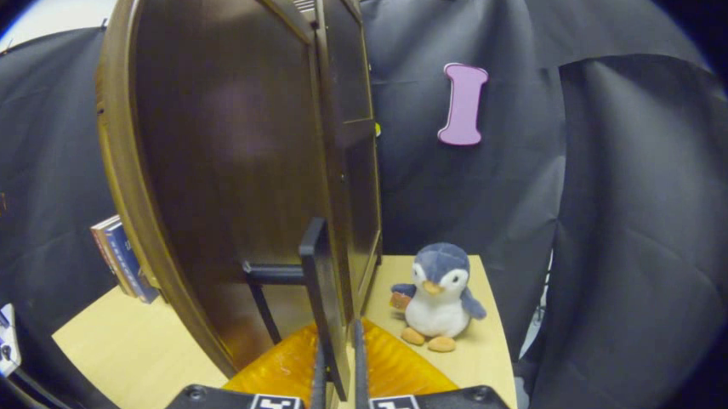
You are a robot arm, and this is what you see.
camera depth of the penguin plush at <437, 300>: 438 mm.
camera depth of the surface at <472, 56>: 713 mm.
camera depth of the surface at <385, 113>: 807 mm.
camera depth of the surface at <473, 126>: 799 mm.
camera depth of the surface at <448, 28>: 684 mm.
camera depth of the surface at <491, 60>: 708 mm.
